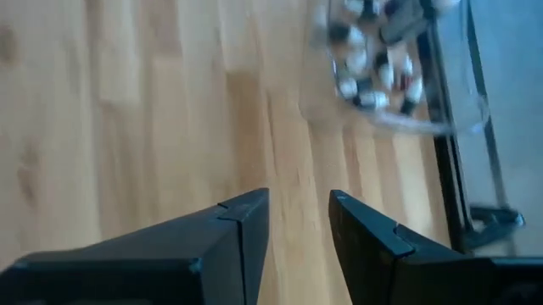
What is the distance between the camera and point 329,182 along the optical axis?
0.32m

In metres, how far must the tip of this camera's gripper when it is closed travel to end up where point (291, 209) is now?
0.20

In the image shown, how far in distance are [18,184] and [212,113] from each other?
0.572 ft

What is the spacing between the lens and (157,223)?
259 millimetres

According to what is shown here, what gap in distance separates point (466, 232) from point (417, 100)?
0.597 ft

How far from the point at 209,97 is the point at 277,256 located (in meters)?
0.18

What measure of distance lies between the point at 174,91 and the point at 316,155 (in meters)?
0.17

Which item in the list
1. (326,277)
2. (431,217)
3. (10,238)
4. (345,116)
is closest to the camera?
(10,238)

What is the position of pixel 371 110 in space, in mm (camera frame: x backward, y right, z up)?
(-343, 118, 54)

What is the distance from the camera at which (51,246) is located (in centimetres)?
23.1

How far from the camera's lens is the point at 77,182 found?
241 mm

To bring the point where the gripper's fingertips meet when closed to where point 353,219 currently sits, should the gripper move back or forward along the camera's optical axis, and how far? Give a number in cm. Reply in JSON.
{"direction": "back", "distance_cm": 3.0}

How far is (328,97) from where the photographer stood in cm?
32.6

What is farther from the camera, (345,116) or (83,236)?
(345,116)

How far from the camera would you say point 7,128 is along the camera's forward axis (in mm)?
229

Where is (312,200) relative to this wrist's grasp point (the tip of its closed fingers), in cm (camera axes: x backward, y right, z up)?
(-20.0, 2.9, -3.4)

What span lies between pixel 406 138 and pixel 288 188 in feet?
0.58

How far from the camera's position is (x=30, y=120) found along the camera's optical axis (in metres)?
0.23

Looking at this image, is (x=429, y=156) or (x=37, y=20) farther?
(x=429, y=156)

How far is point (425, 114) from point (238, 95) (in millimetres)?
252

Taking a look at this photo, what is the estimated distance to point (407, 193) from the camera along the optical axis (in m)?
0.35

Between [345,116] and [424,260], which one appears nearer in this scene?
[424,260]

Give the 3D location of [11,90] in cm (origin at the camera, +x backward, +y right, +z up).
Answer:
(-23.2, -22.7, 5.4)

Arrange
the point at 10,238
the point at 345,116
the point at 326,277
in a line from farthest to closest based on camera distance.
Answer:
the point at 345,116, the point at 326,277, the point at 10,238

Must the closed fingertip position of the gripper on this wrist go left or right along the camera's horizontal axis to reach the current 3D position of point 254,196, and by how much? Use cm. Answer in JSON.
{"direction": "left", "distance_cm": 1.9}

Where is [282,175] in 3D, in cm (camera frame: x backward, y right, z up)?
(-30.1, 0.6, -2.5)

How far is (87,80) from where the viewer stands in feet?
0.82
